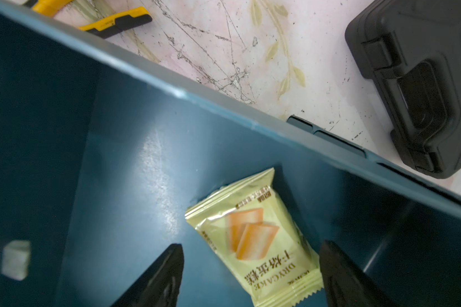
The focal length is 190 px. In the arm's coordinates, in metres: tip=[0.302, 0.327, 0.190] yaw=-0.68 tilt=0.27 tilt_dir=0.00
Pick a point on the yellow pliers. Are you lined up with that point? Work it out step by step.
Yellow pliers: at (114, 19)
Going straight down, the gripper lands at: (224, 148)
Gap right in the picture ~ -0.106 m
Gap up in the picture ~ 0.136 m
Picture right, in the arm's axes = (cos(yaw), sin(yaw)) = (cos(-0.68), sin(-0.68)) = (0.778, -0.629)
Picture up, in the arm's axes = (-sin(yaw), cos(yaw)) = (0.629, 0.778)
Move = gap right * picture right + gap up * picture up = -0.106 * (0.778, -0.629) + 0.136 * (0.629, 0.778) = (0.003, 0.172) m
Goal = tip + move = (0.302, 0.327) + (0.003, 0.172) = (0.305, 0.499) m
Distance to move = sqrt(0.003**2 + 0.172**2) = 0.172 m
Lined up (within 0.02 m)? 0.172 >= 0.02, so no
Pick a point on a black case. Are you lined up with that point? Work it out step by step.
Black case: at (436, 78)
Going straight down, the gripper lands at: (224, 148)
Gap right in the picture ~ 0.237 m
Gap up in the picture ~ 0.087 m
Picture right, in the arm's axes = (cos(yaw), sin(yaw)) = (cos(-0.68), sin(-0.68)) = (0.778, -0.629)
Picture up, in the arm's axes = (-sin(yaw), cos(yaw)) = (0.629, 0.778)
Move = gap right * picture right + gap up * picture up = 0.237 * (0.778, -0.629) + 0.087 * (0.629, 0.778) = (0.239, -0.081) m
Goal = tip + move = (0.302, 0.327) + (0.239, -0.081) = (0.541, 0.246) m
Distance to move = sqrt(0.239**2 + (-0.081)**2) = 0.252 m
Lined up (within 0.02 m)? 0.252 >= 0.02, so no
